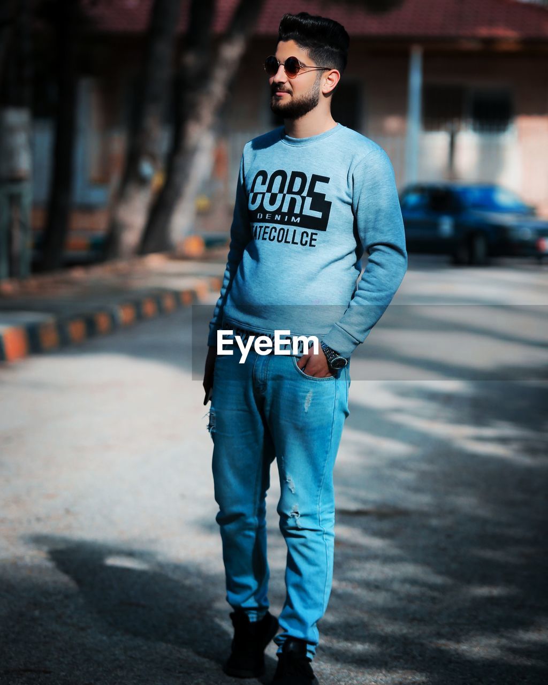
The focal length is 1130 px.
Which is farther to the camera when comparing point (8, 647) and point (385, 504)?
point (385, 504)

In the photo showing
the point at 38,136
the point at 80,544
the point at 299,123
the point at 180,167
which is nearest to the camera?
the point at 299,123

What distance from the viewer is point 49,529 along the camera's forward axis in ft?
16.0

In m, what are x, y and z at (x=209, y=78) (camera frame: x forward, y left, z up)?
(18.05, 1.03, 4.21)

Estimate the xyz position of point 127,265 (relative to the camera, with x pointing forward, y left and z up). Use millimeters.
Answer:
(16188, 2091, 1097)

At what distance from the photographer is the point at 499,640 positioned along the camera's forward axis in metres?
3.73

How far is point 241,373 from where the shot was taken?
3.27m

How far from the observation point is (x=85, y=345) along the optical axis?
1039 centimetres

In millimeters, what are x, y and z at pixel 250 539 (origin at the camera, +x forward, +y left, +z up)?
(3389, 70, -588)

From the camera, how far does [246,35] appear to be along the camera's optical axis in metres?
18.4

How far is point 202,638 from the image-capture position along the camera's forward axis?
12.2 feet

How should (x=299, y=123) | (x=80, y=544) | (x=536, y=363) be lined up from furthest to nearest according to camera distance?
(x=536, y=363) → (x=80, y=544) → (x=299, y=123)

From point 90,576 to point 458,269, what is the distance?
1491cm

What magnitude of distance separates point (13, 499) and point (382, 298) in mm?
2839

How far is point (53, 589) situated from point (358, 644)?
3.85ft

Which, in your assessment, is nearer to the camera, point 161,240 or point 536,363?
point 536,363

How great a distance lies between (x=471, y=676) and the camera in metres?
3.43

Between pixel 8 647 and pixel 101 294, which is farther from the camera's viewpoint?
pixel 101 294

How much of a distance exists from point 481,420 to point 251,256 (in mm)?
4355

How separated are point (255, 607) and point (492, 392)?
208 inches

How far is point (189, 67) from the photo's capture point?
58.9 feet

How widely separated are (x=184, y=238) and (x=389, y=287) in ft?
54.8

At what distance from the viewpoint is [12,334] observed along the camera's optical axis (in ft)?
31.9
